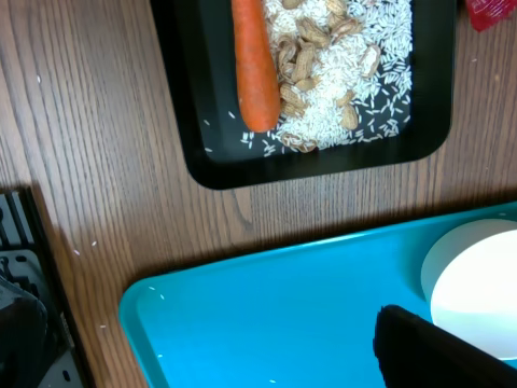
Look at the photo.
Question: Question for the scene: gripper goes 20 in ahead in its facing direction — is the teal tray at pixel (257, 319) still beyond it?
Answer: No

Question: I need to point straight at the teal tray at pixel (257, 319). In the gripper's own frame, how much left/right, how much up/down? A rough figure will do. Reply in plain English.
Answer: Aligning the claw with the teal tray at pixel (257, 319) in the gripper's frame takes 5 cm right and 20 cm down.

